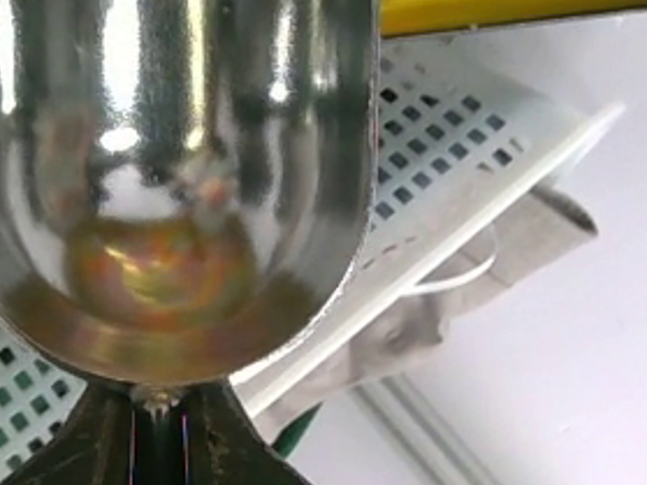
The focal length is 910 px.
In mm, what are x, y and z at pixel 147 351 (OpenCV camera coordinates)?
(-22, 13, 110)

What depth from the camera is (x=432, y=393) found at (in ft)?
2.31

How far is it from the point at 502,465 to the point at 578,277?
0.18 m

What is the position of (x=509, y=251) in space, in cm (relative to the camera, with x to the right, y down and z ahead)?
(9.5, 0.5, 49.6)

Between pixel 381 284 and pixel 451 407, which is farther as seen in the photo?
pixel 451 407

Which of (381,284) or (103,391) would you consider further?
(381,284)

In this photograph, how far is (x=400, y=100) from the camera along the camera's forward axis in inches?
16.03

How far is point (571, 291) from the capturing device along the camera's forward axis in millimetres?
594

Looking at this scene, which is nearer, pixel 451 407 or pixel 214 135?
pixel 214 135

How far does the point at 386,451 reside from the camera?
0.70 meters

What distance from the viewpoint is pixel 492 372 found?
65.9 cm

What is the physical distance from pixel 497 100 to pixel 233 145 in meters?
0.31

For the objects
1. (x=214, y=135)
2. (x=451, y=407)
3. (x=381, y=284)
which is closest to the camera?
(x=214, y=135)

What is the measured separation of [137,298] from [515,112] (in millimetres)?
314

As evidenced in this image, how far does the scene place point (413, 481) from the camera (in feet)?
2.27

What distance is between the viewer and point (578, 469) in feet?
2.13

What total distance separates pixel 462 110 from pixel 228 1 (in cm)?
30.9

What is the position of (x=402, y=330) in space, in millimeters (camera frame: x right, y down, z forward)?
(44, 52, 542)

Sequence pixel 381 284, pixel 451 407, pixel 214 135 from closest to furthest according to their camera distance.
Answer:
pixel 214 135, pixel 381 284, pixel 451 407

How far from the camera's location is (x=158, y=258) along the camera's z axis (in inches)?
4.22

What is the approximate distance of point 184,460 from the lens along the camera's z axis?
0.10 meters

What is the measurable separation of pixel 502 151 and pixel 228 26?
0.30 metres
